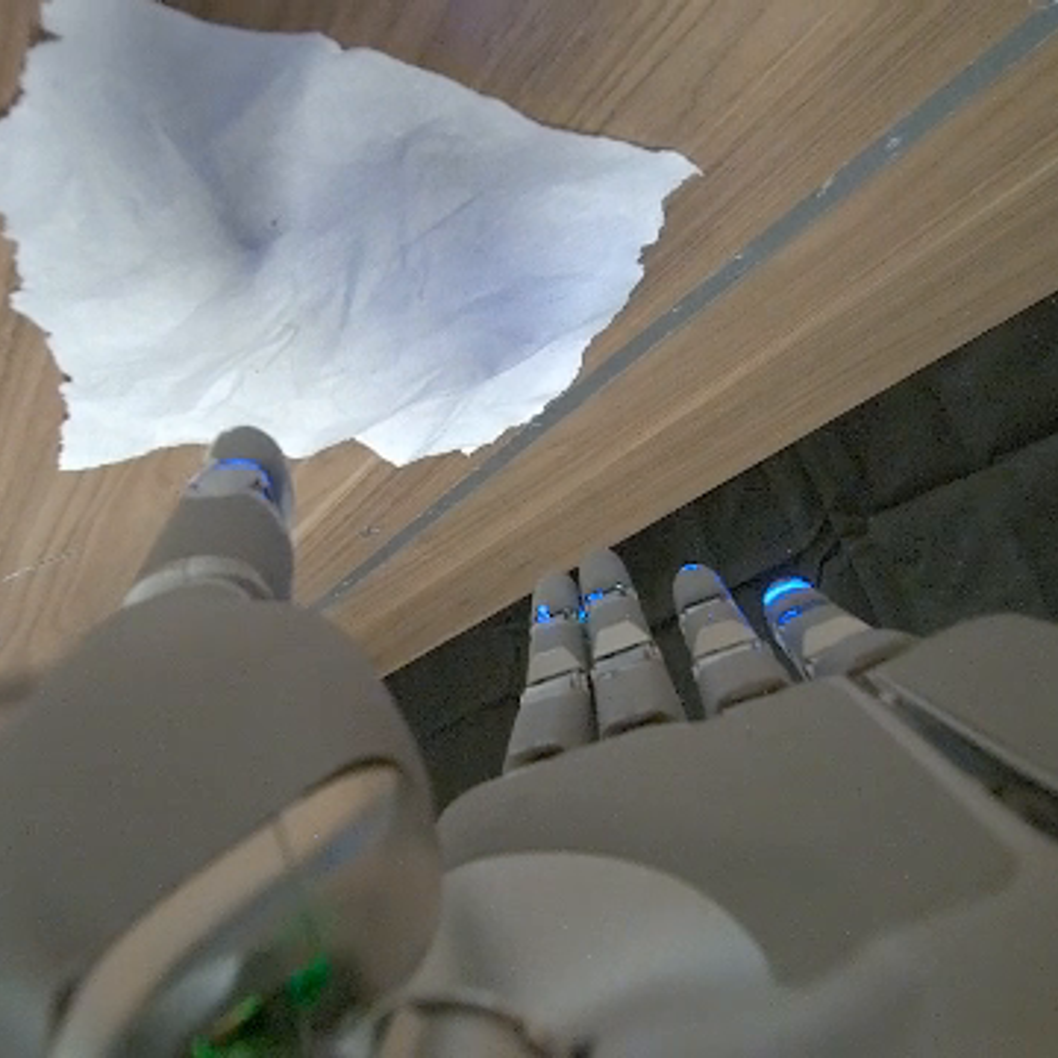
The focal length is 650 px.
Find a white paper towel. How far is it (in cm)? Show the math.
Pixel: (315, 242)
Edge pixels: (7, 235), (656, 235)
Apparent size = 656 - 7 = 649 px
Actual size ~ 19.9 cm
Depth = focal length * actual size / apparent size = 650 * 19.9 / 649 = 19.9 cm
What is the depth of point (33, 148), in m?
0.146
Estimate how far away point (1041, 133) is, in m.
0.255
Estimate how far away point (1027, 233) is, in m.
0.323
